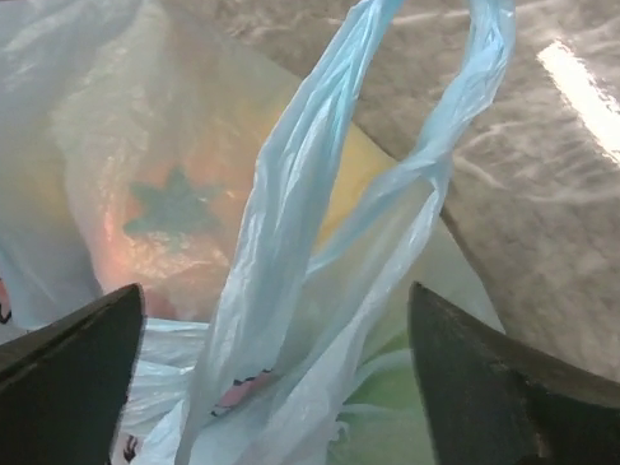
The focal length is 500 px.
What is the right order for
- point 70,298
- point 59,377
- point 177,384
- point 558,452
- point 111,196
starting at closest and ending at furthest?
point 558,452
point 59,377
point 177,384
point 111,196
point 70,298

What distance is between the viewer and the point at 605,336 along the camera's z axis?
0.198m

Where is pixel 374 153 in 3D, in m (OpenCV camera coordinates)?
(0.030, -0.037, 0.234)

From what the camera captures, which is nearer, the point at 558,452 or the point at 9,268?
the point at 558,452

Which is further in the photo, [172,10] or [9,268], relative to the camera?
[172,10]

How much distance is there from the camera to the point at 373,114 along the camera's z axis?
27.2 centimetres

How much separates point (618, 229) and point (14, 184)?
0.871 ft

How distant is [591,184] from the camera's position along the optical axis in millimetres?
207

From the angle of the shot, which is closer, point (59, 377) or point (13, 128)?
point (59, 377)

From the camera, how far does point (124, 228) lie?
0.688ft

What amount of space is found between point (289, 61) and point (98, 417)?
0.250m

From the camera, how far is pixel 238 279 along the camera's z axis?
15.0 centimetres

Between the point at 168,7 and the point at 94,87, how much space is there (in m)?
0.057

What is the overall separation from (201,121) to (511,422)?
0.624 feet

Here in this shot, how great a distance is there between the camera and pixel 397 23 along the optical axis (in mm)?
268

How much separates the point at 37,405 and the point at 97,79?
195 millimetres

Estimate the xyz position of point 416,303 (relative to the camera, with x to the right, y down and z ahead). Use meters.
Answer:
(0.030, 0.020, 0.142)

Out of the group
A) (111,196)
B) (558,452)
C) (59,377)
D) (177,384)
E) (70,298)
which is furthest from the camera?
(70,298)

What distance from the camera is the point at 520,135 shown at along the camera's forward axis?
0.225 m

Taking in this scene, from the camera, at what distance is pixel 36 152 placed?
0.237 metres

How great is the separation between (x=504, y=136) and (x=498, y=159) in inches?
0.42

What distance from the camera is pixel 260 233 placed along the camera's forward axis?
0.146m

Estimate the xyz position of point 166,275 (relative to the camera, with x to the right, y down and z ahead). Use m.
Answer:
(-0.058, 0.017, 0.200)
